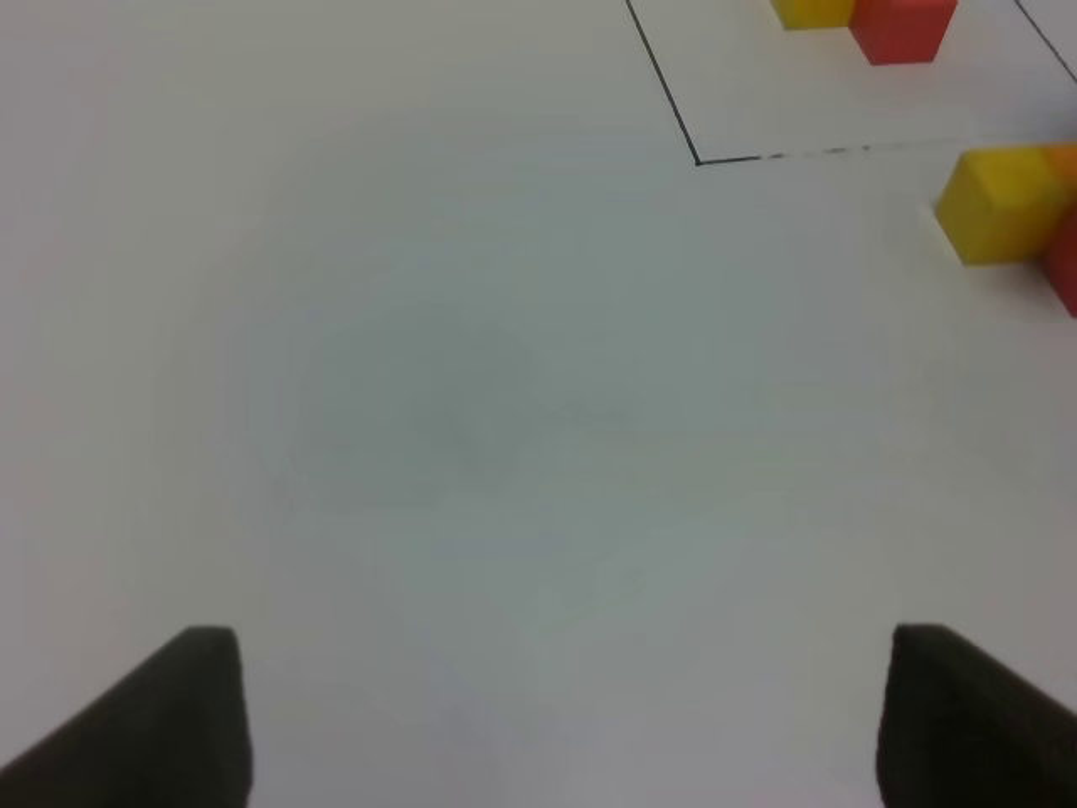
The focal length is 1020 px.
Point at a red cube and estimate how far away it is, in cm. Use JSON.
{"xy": [899, 32], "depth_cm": 59.2}
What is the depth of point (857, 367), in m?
0.464
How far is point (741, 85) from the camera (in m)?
0.587
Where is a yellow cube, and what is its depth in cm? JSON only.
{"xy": [1003, 202], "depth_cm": 47.8}
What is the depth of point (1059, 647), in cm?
38.4
